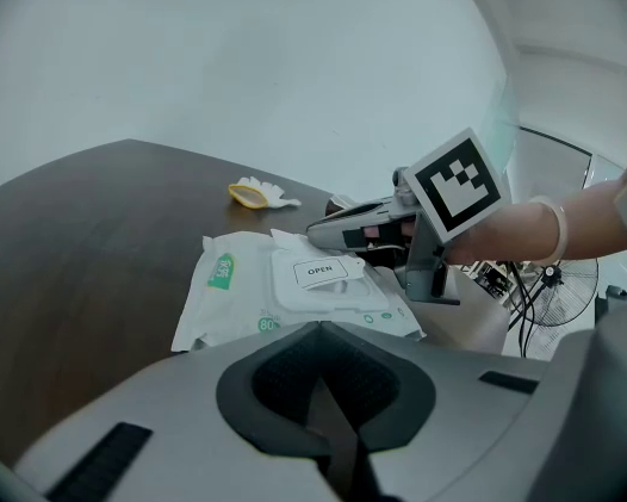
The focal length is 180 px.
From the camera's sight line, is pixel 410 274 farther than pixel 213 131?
No

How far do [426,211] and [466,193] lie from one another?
35 mm

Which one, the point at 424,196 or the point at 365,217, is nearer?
the point at 424,196

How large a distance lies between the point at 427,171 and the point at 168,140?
785mm

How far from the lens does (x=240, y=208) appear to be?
313 mm

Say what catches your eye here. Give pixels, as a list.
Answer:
- OPEN label (320, 273)

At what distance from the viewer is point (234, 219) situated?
271 mm

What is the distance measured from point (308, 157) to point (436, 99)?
914 millimetres

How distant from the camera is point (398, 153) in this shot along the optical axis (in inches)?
34.20

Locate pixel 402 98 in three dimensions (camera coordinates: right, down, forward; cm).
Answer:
(45.2, -77.5, 67.6)

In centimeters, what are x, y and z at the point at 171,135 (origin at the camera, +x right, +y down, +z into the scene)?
(-51.5, -40.2, 47.3)

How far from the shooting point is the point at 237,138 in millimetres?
574

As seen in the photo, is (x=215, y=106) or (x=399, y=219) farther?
(x=215, y=106)

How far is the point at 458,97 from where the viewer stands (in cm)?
75.5

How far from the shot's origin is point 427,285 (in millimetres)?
166

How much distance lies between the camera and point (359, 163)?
2.699 feet

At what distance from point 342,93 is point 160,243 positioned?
83.4 centimetres

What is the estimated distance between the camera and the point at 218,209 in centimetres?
27.8
